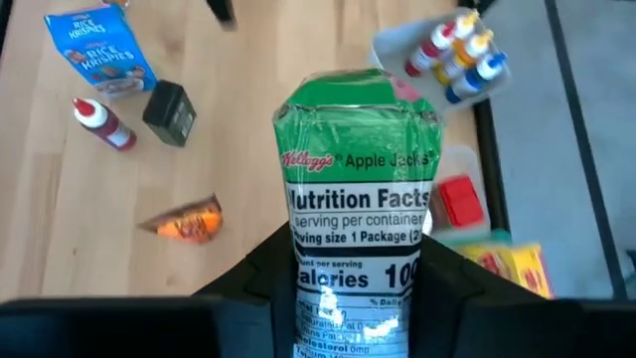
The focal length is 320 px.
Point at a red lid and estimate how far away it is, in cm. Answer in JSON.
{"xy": [460, 198], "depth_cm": 41.8}
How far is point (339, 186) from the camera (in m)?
0.07
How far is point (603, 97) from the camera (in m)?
1.75
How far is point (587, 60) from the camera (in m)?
1.79
